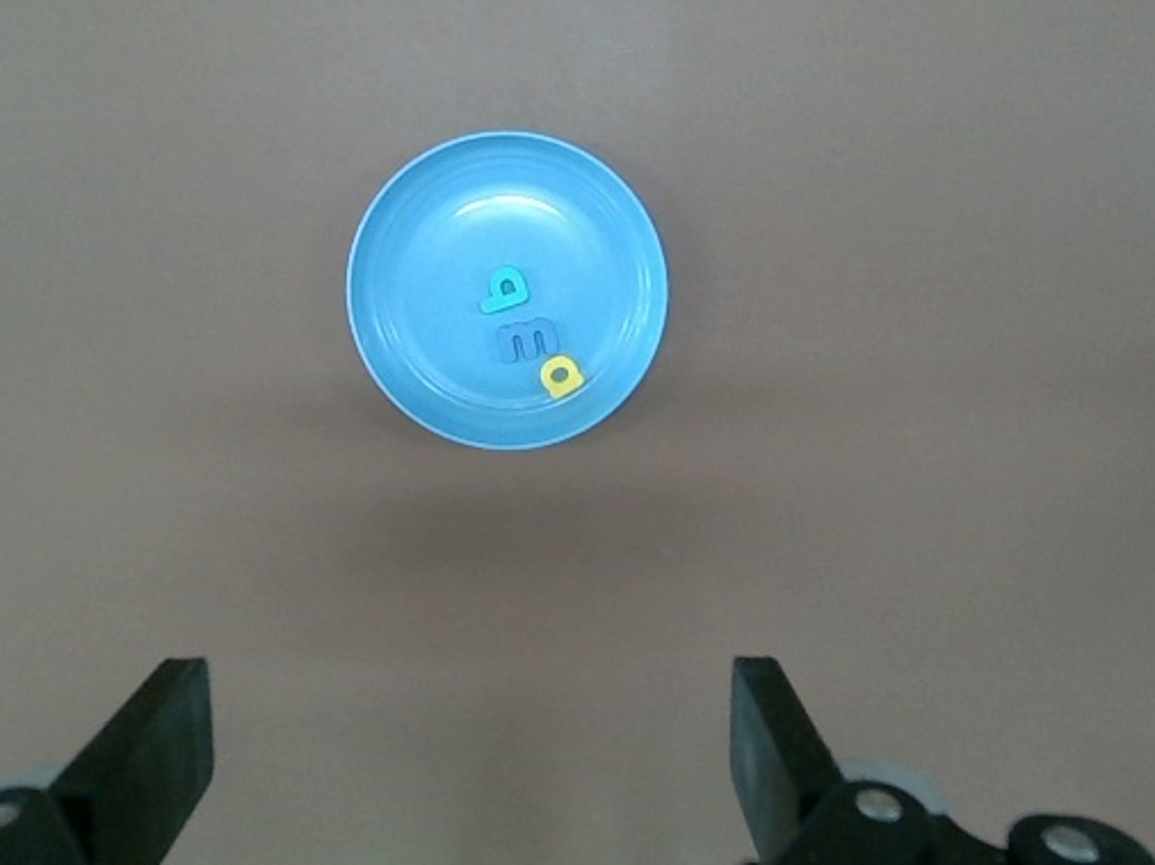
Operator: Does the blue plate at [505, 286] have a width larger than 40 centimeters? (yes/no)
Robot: no
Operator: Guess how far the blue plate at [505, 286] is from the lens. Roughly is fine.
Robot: ~56 centimeters
